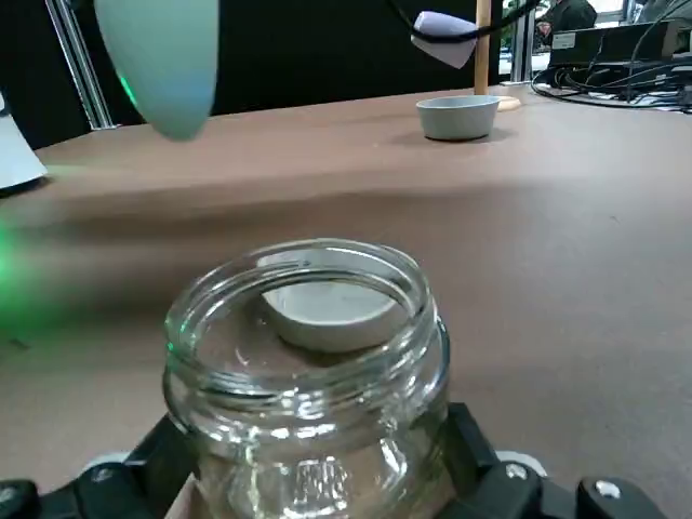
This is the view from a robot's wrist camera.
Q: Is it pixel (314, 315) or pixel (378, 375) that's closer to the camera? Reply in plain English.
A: Pixel (378, 375) is closest.
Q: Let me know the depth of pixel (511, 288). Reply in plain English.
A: Around 24 centimetres.
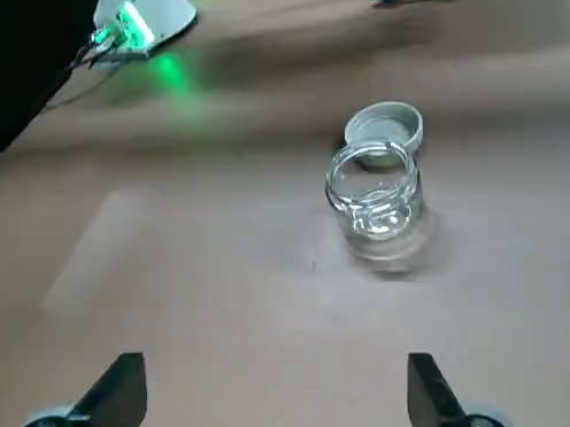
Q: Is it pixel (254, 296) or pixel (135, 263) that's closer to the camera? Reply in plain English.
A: Pixel (254, 296) is closest.
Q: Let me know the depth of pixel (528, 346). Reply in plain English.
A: Around 31 centimetres.
